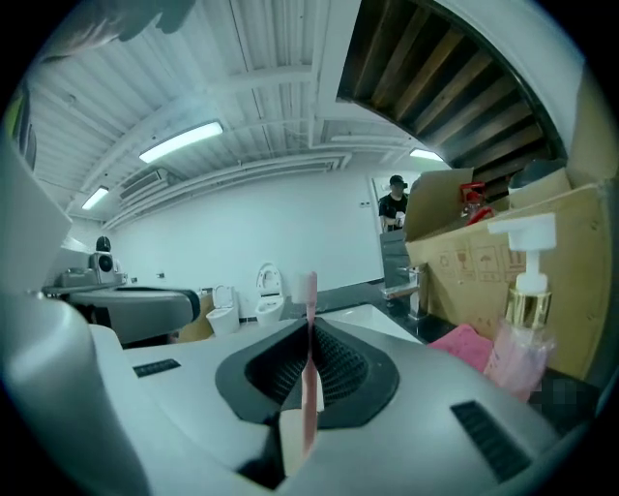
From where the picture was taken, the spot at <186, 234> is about 228cm away.
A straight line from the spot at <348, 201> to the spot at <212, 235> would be 252cm long.
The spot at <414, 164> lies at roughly 268cm from the camera.
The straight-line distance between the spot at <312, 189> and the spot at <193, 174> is 231cm.
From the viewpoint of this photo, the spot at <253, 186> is 242cm away.
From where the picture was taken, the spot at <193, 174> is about 219cm away.
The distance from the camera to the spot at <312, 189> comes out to 250cm.
